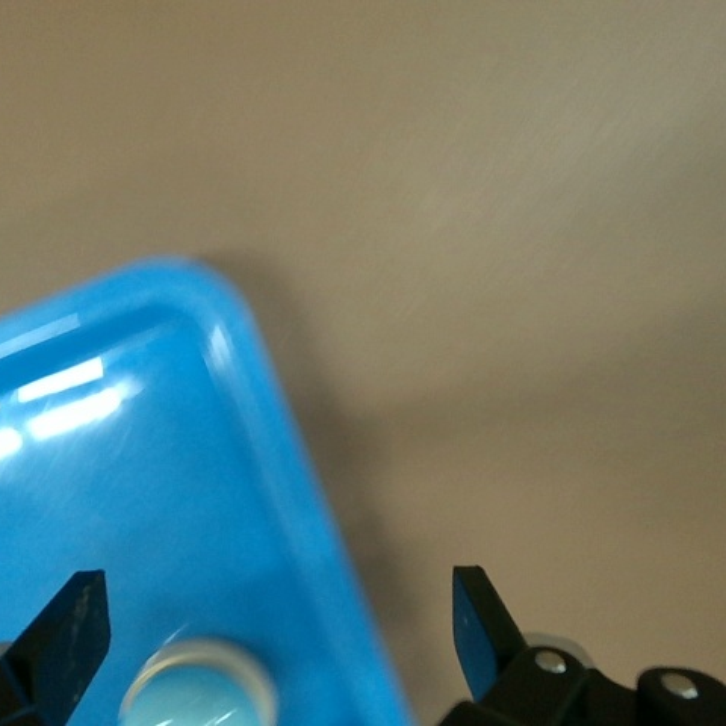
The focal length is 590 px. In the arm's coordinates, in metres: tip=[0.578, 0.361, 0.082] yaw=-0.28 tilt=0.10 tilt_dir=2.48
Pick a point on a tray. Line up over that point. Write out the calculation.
Tray: pixel (14, 515)
Spot straight below the gripper: (302, 516)
Gap right in the picture: about -0.128 m
Gap up in the picture: about -0.010 m
Picture right, in the arm's axes = (cos(yaw), sin(yaw)) = (cos(-0.28), sin(-0.28)) = (0.961, -0.276)
Picture up, in the arm's axes = (-sin(yaw), cos(yaw)) = (0.276, 0.961)
Move = gap right * picture right + gap up * picture up = -0.128 * (0.961, -0.276) + (-0.010) * (0.276, 0.961) = (-0.126, 0.026) m
Goal = tip + move = (0.578, 0.361) + (-0.126, 0.026) = (0.452, 0.387) m
Distance to move = sqrt((-0.126)^2 + 0.026^2) = 0.129 m
Lined up before moving (within 0.02 m)? 0.129 >= 0.02, so no
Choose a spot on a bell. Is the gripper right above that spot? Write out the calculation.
Bell: pixel (197, 688)
Spot straight below the gripper: (302, 516)
Gap right in the picture: about -0.045 m
Gap up in the picture: about -0.075 m
Picture right, in the arm's axes = (cos(yaw), sin(yaw)) = (cos(-0.28), sin(-0.28)) = (0.961, -0.276)
Picture up, in the arm's axes = (-sin(yaw), cos(yaw)) = (0.276, 0.961)
Move = gap right * picture right + gap up * picture up = -0.045 * (0.961, -0.276) + (-0.075) * (0.276, 0.961) = (-0.064, -0.060) m
Goal = tip + move = (0.578, 0.361) + (-0.064, -0.060) = (0.514, 0.301) m
Distance to move = sqrt((-0.064)^2 + (-0.060)^2) = 0.088 m
Lined up (within 0.02 m)? 0.088 >= 0.02, so no
